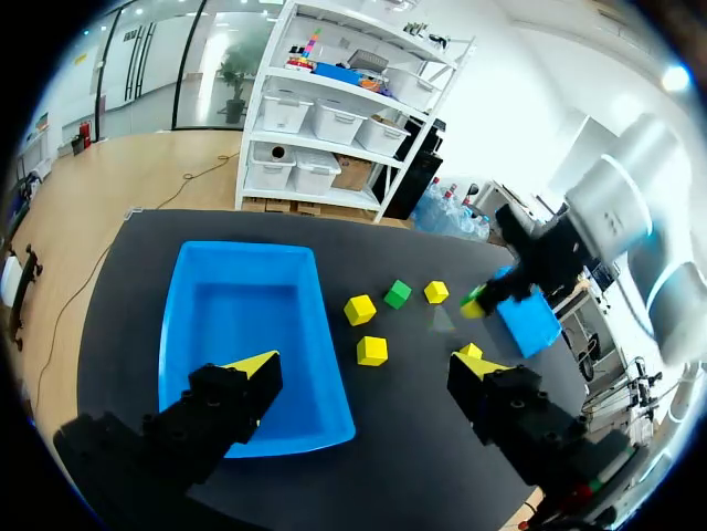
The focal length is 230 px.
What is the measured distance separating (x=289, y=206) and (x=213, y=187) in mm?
630

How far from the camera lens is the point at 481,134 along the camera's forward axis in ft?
6.60

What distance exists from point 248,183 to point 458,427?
161.4 cm

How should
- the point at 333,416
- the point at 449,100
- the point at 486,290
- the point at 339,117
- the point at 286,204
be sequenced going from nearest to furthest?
the point at 333,416 → the point at 486,290 → the point at 339,117 → the point at 286,204 → the point at 449,100

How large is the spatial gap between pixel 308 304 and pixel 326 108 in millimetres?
1270

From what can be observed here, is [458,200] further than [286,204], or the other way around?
[458,200]

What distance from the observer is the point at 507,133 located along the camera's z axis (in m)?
2.03

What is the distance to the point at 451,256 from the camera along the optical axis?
1.900ft

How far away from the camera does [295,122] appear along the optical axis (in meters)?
1.12

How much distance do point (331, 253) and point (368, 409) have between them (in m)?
0.26

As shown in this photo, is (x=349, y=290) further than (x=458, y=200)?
No

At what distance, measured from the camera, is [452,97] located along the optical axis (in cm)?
164.4

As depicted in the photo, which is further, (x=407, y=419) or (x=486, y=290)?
(x=486, y=290)

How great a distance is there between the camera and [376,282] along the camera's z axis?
1.319 feet

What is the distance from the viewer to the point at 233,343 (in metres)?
0.24

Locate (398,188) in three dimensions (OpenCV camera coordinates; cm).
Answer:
(27.5, -66.5, 179.7)

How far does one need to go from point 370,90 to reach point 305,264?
1378 millimetres

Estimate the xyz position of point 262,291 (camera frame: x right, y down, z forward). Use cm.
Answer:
(-14.1, 2.9, 29.9)

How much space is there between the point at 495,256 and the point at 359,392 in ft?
2.28

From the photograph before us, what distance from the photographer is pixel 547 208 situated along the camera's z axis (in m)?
2.67

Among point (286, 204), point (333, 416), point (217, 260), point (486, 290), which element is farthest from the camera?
point (286, 204)

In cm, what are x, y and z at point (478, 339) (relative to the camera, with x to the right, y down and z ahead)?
(22.9, 13.7, 41.2)

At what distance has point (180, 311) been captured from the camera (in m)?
0.19
